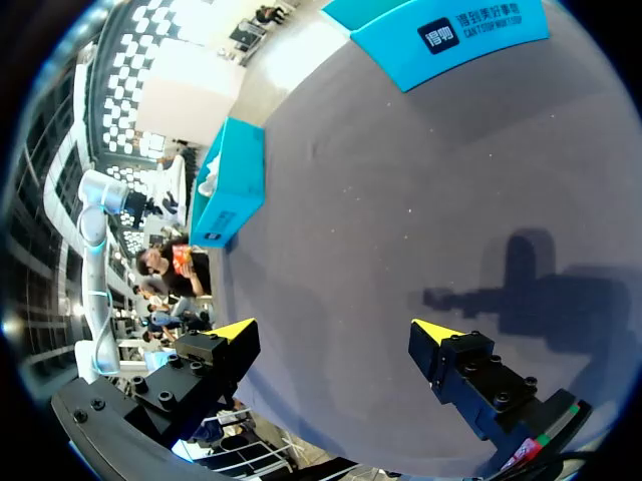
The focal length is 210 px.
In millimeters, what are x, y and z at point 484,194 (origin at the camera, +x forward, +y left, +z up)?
(195, -172, 60)

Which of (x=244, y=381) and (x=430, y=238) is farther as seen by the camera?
(x=244, y=381)

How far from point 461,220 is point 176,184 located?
1.918 ft

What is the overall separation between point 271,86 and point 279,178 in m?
3.559

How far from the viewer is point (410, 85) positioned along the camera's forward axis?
251 millimetres

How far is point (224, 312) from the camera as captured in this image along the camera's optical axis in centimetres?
71.3

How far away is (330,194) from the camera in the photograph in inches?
14.26

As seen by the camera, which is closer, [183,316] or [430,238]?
[430,238]

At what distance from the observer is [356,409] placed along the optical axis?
283mm

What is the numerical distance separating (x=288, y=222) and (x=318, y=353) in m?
0.272

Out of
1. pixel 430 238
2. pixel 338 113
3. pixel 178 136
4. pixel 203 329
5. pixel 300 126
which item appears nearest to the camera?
pixel 430 238

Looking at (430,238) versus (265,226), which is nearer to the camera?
(430,238)

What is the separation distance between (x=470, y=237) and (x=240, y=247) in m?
0.612

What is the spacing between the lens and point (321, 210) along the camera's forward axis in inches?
14.73

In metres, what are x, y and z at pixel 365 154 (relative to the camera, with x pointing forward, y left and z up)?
(0.316, -0.049, 0.148)

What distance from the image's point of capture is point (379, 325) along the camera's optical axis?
27.7 cm

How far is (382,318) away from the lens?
275 mm

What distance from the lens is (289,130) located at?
488 mm

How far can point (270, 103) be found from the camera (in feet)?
8.555

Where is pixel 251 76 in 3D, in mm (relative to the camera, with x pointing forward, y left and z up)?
(3818, 2172, 4399)

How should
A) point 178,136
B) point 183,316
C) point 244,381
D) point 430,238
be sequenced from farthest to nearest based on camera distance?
point 178,136 > point 183,316 > point 244,381 > point 430,238

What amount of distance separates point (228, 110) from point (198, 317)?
16.691ft

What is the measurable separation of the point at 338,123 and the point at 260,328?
51.9 cm
